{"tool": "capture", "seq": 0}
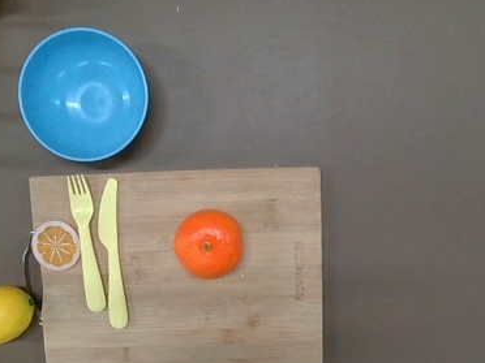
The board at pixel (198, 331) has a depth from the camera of 22.6 in.
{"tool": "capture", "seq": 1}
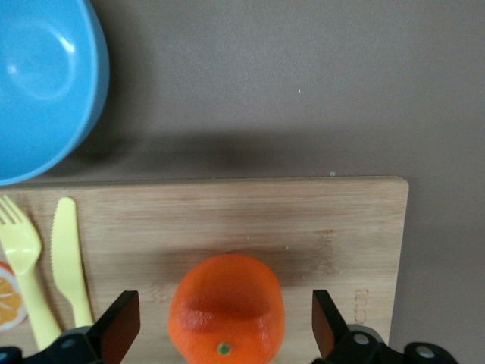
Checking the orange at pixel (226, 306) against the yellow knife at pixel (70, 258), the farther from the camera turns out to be the yellow knife.
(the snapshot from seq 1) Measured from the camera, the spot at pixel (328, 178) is 8.1 in away.
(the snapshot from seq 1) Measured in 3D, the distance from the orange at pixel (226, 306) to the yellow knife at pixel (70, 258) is 4.7 in.
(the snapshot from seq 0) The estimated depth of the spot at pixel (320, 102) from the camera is 22.9 in.
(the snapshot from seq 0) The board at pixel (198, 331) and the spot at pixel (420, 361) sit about 10.5 in from each other.
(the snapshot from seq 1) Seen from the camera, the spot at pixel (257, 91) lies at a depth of 7.6 in.
